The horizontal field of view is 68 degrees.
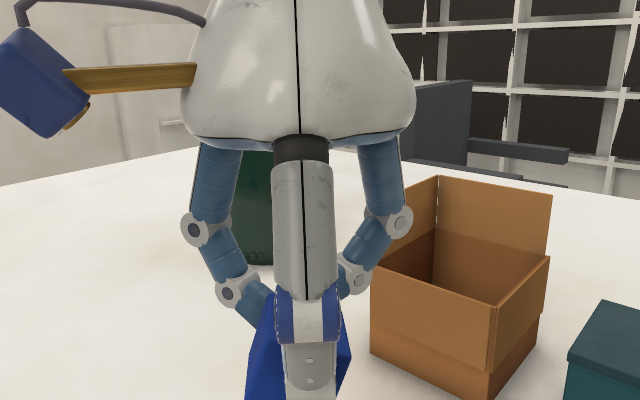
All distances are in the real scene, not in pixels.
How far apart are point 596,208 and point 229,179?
4.042ft

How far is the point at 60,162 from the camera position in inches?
152.22

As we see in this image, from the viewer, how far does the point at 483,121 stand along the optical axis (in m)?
3.276

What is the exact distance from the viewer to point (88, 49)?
12.655 feet

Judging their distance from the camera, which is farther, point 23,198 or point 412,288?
point 23,198

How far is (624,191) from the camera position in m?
2.893

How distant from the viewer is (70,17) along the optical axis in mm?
3713

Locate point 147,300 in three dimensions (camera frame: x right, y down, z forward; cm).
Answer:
(-30.0, 17.5, 82.3)

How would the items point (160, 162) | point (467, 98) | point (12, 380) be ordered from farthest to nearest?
point (467, 98)
point (160, 162)
point (12, 380)

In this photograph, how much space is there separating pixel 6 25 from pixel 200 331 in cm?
370.0

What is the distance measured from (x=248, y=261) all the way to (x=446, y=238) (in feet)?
1.330

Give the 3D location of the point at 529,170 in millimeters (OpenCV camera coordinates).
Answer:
(1441, -203, 3248)

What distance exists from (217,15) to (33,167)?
13.822 ft

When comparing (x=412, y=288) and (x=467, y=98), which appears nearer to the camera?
(x=412, y=288)

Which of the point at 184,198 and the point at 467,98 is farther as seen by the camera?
the point at 467,98

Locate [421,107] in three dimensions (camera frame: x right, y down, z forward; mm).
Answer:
(457, -416, 2126)

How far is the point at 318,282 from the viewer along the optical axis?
13.5 centimetres

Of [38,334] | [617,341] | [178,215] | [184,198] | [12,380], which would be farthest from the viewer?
[184,198]

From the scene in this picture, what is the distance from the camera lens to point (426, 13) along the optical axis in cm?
335.6

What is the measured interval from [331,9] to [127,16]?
448.7 cm

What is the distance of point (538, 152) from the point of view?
231.0 centimetres

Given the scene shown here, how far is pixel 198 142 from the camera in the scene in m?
4.047

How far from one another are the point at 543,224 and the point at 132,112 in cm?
392.9
